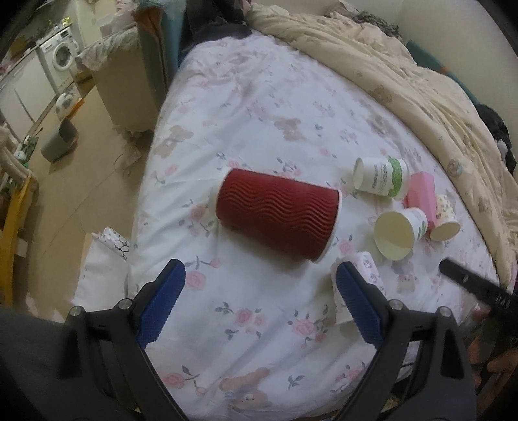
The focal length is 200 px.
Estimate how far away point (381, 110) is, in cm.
42.2
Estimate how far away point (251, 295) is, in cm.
20.0
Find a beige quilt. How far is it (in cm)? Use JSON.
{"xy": [405, 81], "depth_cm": 43.1}
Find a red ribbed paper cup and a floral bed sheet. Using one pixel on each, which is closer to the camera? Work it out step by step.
Red ribbed paper cup: at (278, 215), depth ≈ 18.7 cm
Floral bed sheet: at (259, 113), depth ≈ 33.7 cm
Compare the depths: 18.7 < 33.7
Closer: red ribbed paper cup
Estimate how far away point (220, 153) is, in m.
0.283
